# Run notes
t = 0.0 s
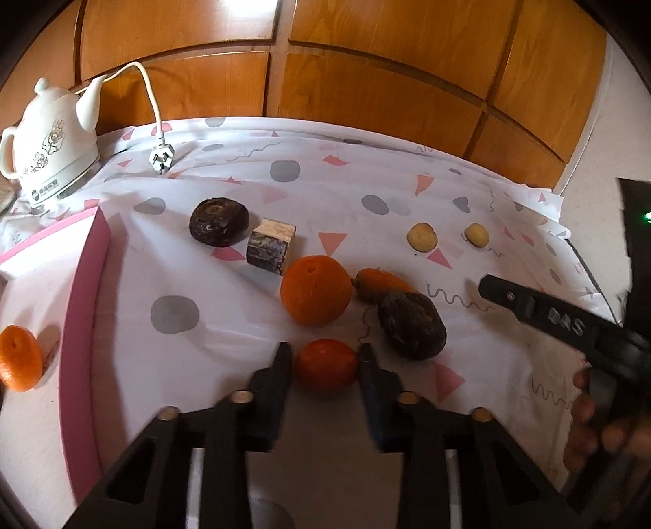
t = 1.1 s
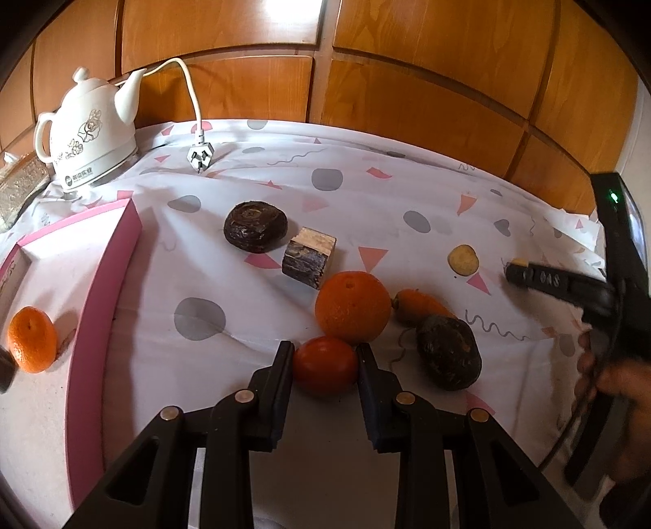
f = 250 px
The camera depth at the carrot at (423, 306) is 14.2 cm.
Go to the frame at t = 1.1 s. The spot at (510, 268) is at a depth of 19.8 cm.
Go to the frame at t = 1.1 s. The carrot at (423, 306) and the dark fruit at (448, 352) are 3.7 cm apart.
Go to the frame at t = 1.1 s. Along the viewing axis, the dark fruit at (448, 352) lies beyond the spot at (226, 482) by 6.9 cm.
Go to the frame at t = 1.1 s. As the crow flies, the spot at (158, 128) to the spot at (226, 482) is 47.3 cm.
